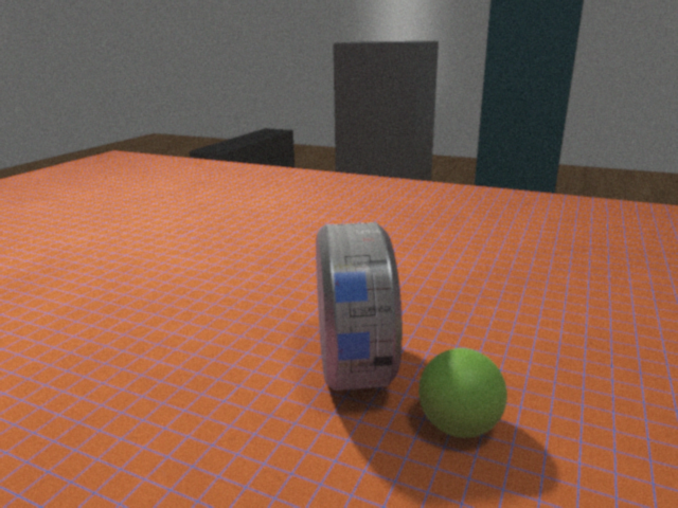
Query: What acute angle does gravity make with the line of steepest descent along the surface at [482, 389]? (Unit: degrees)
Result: Approx. 39 degrees
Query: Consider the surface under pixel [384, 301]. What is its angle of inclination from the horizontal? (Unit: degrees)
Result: Approx. 59 degrees
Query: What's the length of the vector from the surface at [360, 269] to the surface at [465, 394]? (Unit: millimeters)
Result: Approx. 70 mm
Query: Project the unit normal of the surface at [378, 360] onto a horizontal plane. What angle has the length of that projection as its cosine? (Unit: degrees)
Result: Approx. 9 degrees
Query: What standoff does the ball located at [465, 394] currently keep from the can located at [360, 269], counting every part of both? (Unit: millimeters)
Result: Approx. 11 mm
